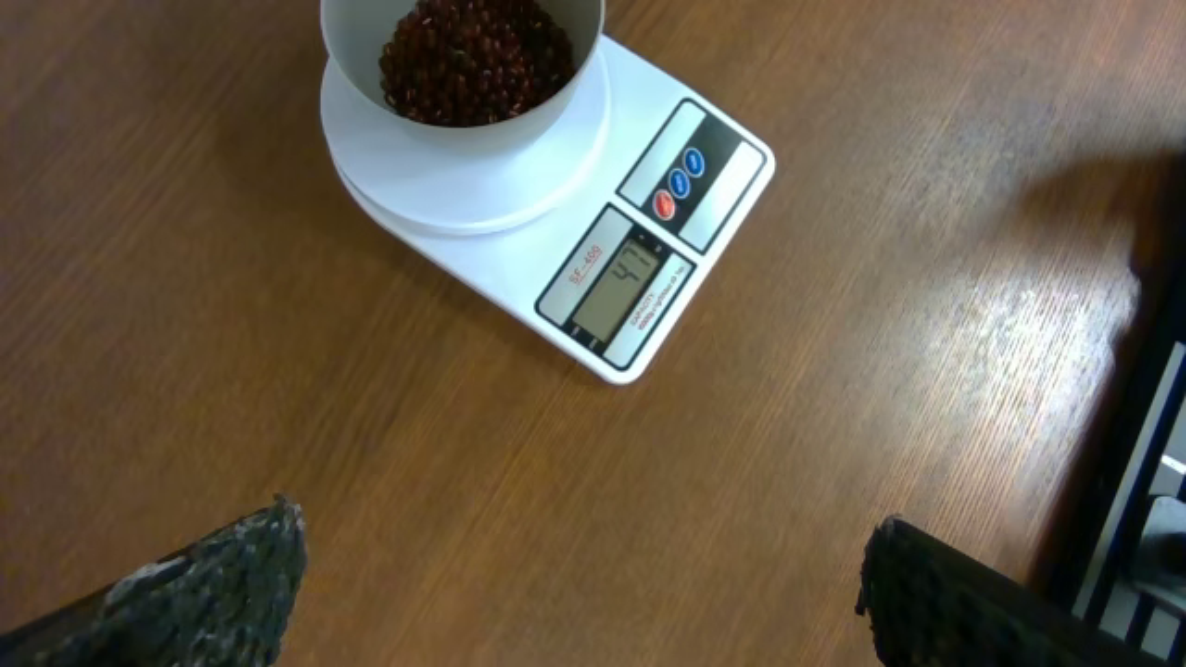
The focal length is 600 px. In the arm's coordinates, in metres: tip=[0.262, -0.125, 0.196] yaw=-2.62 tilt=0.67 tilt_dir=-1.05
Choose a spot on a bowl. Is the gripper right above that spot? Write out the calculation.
Bowl: pixel (353, 52)
Where the gripper would land: (591, 493)
Offset right in the picture ≈ -0.105 m
Offset up in the picture ≈ 0.190 m
Picture right, in the arm's axes = (cos(yaw), sin(yaw)) = (cos(-2.62), sin(-2.62)) = (-0.867, -0.498)
Picture up, in the arm's axes = (-sin(yaw), cos(yaw)) = (0.498, -0.867)
Move = offset right · picture right + offset up · picture up = -0.105 · (-0.867, -0.498) + 0.190 · (0.498, -0.867) = (0.186, -0.112) m
New position = tip + move = (0.262, -0.125) + (0.186, -0.112) = (0.448, -0.237) m
Length of the move = √(0.186² + (-0.112)²) = 0.217 m
Lined up (within 0.02 m)? 0.217 ≥ 0.02, so no
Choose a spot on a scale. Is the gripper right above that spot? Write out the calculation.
Scale: pixel (579, 221)
Where the gripper would land: (591, 493)
Offset right in the picture ≈ -0.007 m
Offset up in the picture ≈ 0.133 m
Picture right, in the arm's axes = (cos(yaw), sin(yaw)) = (cos(-2.62), sin(-2.62)) = (-0.867, -0.498)
Picture up, in the arm's axes = (-sin(yaw), cos(yaw)) = (0.498, -0.867)
Move = offset right · picture right + offset up · picture up = -0.007 · (-0.867, -0.498) + 0.133 · (0.498, -0.867) = (0.072, -0.112) m
New position = tip + move = (0.262, -0.125) + (0.072, -0.112) = (0.334, -0.237) m
Length of the move = √(0.072² + (-0.112)²) = 0.133 m
Lined up (within 0.02 m)? 0.133 ≥ 0.02, so no
